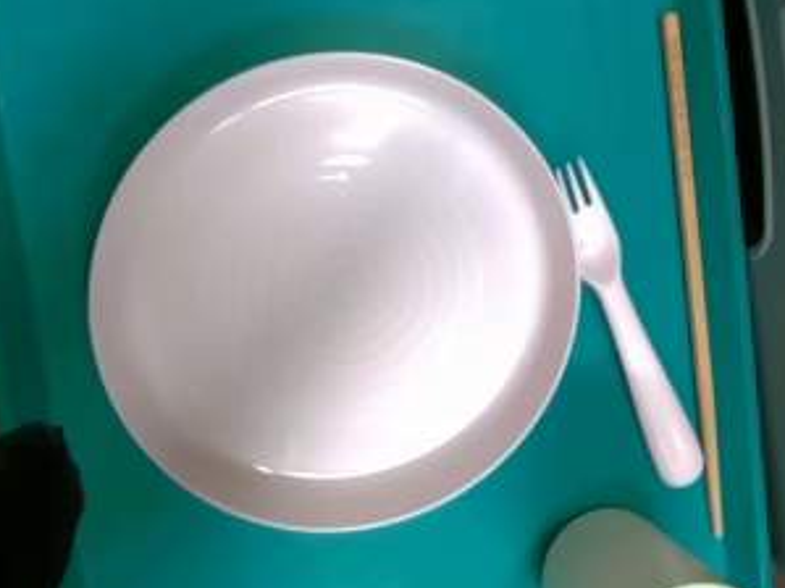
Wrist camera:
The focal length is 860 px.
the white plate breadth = 18.6 cm.
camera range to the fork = 37.9 cm.
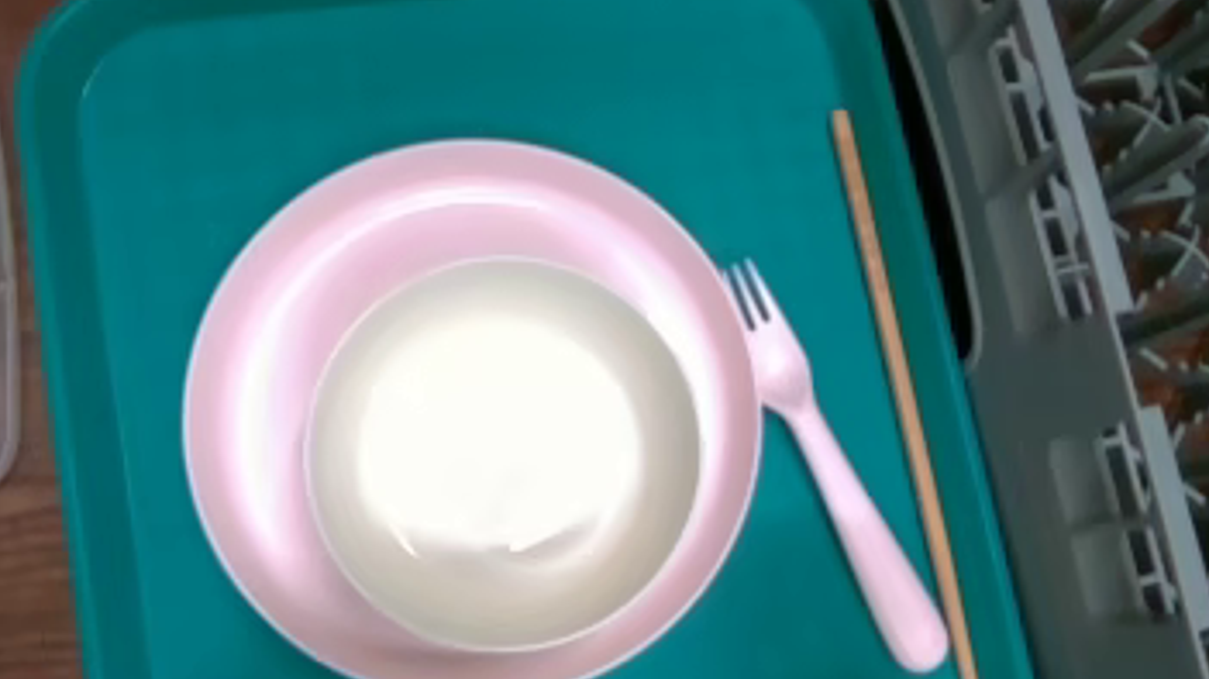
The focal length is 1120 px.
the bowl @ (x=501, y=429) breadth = 12.5 cm.
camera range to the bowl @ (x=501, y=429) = 37.9 cm.
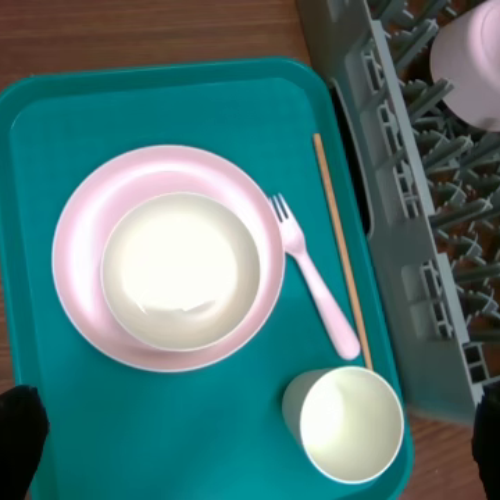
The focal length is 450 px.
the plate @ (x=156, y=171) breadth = 18.6 cm.
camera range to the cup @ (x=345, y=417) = 36.3 cm.
